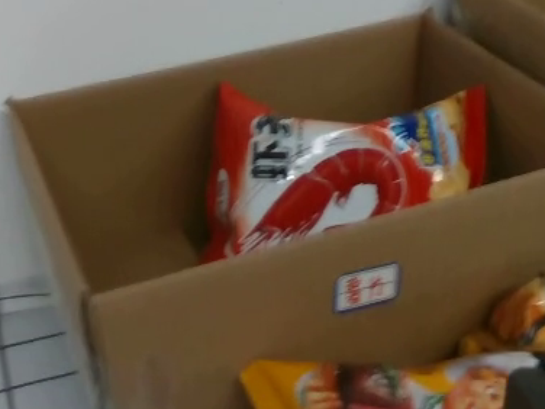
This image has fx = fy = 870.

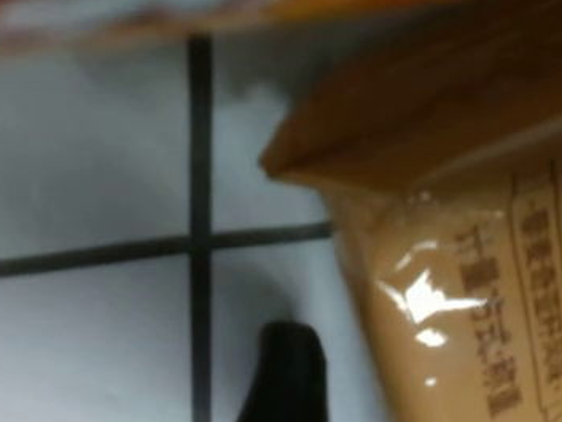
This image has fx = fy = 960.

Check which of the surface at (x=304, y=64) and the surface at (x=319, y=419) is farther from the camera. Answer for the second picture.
the surface at (x=304, y=64)

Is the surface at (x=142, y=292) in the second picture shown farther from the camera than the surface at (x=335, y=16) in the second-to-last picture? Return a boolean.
false

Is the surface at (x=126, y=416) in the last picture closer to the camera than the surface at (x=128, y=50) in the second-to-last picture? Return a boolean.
true

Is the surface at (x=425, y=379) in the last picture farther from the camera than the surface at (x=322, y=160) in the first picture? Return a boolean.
false

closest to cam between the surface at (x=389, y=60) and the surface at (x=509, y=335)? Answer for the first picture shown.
the surface at (x=509, y=335)

